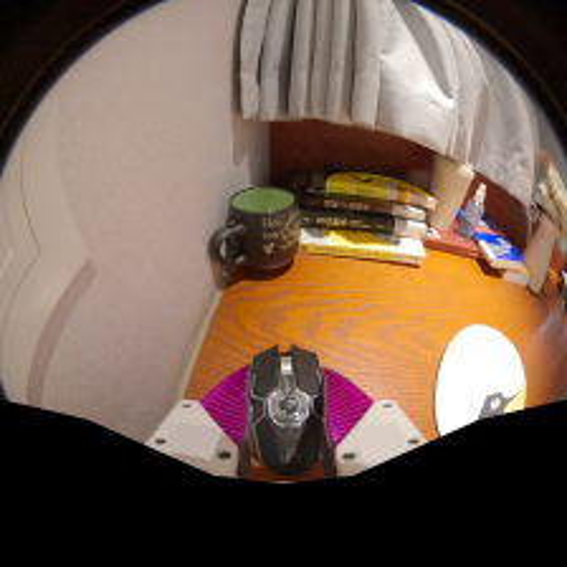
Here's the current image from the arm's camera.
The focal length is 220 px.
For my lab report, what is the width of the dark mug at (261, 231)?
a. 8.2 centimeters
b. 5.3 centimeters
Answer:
a
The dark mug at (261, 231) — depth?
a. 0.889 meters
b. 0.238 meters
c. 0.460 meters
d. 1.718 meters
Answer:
b
